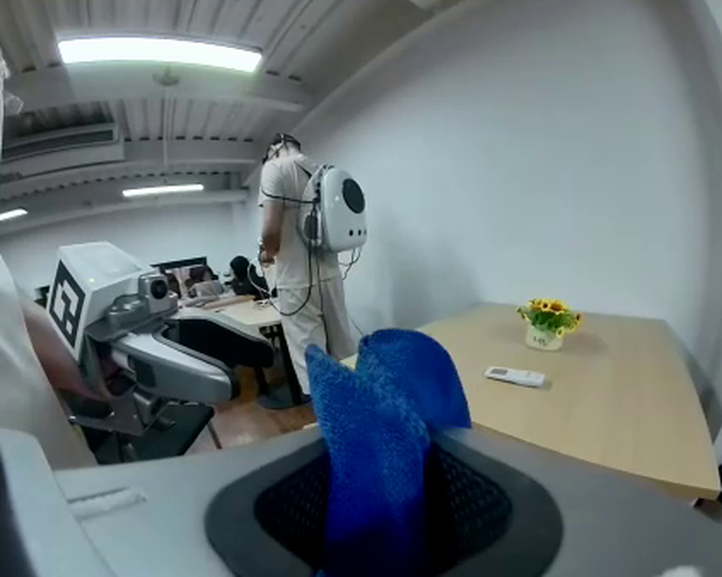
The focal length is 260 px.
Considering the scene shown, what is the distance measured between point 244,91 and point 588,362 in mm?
3163

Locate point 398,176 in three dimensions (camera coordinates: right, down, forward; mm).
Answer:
(246, -776, 1695)

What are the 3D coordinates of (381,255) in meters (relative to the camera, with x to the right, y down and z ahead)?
(0.154, -0.256, 1.962)

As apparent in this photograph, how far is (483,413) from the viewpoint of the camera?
47.6 cm

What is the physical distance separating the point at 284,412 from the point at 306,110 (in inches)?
114.75

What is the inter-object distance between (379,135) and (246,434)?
234.9 centimetres

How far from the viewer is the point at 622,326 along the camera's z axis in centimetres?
68.4

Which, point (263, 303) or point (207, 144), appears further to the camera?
point (207, 144)

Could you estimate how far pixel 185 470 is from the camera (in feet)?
0.185

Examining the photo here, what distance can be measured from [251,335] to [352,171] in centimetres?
212.0

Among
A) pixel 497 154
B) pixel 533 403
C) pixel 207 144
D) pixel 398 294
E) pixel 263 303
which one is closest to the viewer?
pixel 533 403

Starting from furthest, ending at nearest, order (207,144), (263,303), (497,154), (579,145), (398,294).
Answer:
(207,144)
(263,303)
(398,294)
(497,154)
(579,145)

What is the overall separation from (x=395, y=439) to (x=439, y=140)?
168.1 cm

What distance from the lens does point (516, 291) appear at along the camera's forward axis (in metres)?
1.179

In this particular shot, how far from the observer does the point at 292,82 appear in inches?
90.54

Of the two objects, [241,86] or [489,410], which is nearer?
[489,410]

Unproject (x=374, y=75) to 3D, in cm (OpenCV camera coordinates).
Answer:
(5.9, -167.2, 171.5)

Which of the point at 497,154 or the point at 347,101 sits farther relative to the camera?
the point at 347,101

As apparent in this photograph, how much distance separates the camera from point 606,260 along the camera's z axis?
2.663 ft

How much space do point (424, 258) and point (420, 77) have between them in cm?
122.3

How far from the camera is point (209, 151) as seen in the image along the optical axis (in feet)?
11.121

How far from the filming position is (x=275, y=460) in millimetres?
69

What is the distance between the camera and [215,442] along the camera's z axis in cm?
120.9
